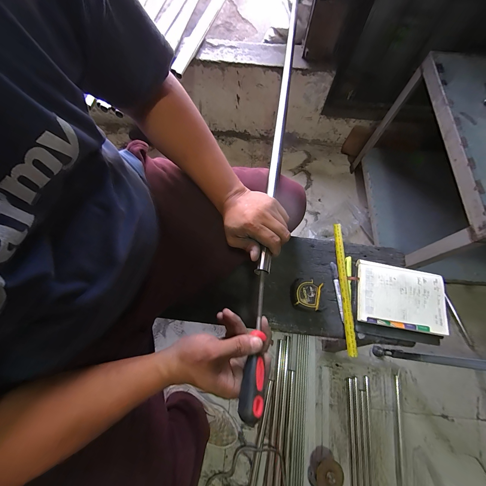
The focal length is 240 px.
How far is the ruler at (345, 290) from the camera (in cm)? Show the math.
Edge pixels: (337, 224), (353, 357)
True size parallel to the image plane ≈ 34.2 cm
Size in the image = √((353 - 337)² + (357 - 224)²) = 134 px
Distance from the camera = focal length × true size / size in the image = 240 × 34.2 / 134 = 61.3 cm
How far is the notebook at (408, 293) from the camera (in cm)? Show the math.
Edge pixels: (357, 290), (446, 307)
True size parallel to the image plane ≈ 22.1 cm
Size in the image = √((446 - 357)² + (307 - 290)²) = 91 px
Distance from the camera = focal length × true size / size in the image = 240 × 22.1 / 91 = 58.3 cm
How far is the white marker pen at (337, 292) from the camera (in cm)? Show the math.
Edge pixels: (331, 262), (343, 322)
True size parallel to the image plane ≈ 15.4 cm
Size in the image = √((343 - 331)² + (322 - 262)²) = 61 px
Distance from the camera = focal length × true size / size in the image = 240 × 15.4 / 61 = 60.6 cm
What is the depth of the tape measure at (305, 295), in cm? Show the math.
Edge pixels: (290, 295), (321, 295)
True size parallel to the image plane ≈ 7.3 cm
Size in the image = 321 - 290 = 31 px
Distance from the camera = focal length × true size / size in the image = 240 × 7.3 / 31 = 56.5 cm
